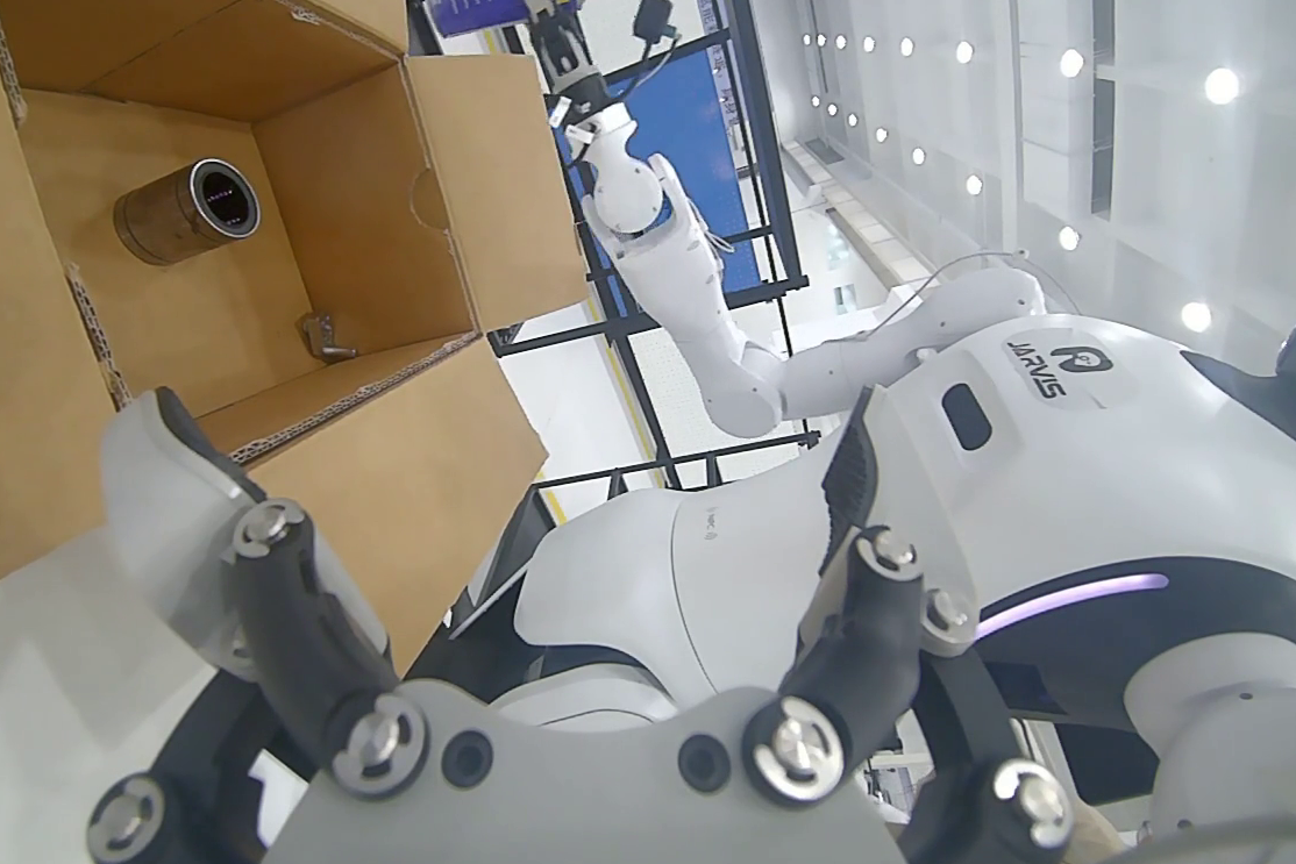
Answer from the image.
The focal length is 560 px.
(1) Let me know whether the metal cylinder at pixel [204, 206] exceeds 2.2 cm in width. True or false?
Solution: True.
